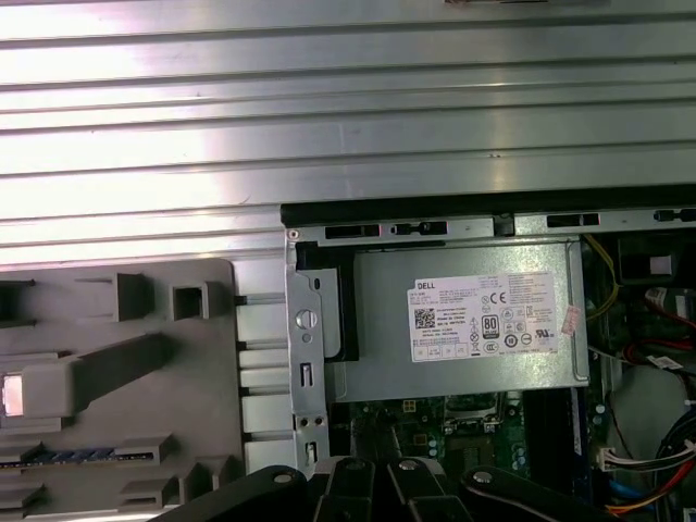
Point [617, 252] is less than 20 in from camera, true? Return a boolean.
true
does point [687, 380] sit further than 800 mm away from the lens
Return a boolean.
false
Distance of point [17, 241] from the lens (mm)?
Along the camera's viewing axis, point [17, 241] is 379 mm out.
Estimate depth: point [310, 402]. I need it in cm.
The estimated depth of point [310, 402] from the camera is 21 cm.
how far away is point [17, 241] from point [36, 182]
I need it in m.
The distance of point [36, 182] from point [17, 241] is about 0.06 m.
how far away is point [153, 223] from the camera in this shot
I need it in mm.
Relative to the camera, point [153, 223] sits at a depth of 380 mm.
